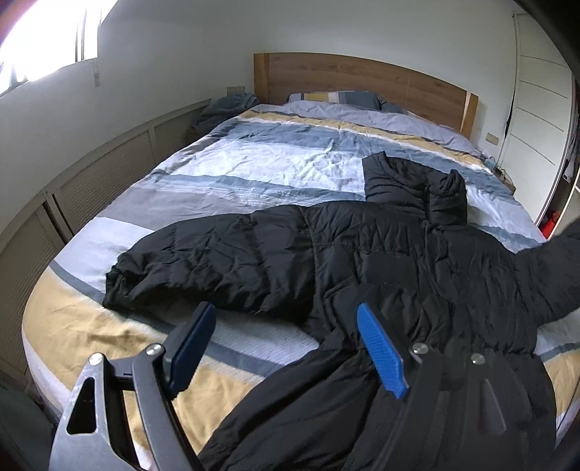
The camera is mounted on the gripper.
striped bed pixel: (275, 167)
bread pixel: No bread in this image.
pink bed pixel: Can't see any pink bed.
range to point (224, 166) (inches): 25.1
distance camera to the wooden headboard at (362, 79) (inches): 49.0
camera depth of point (408, 192) (inches): 17.4
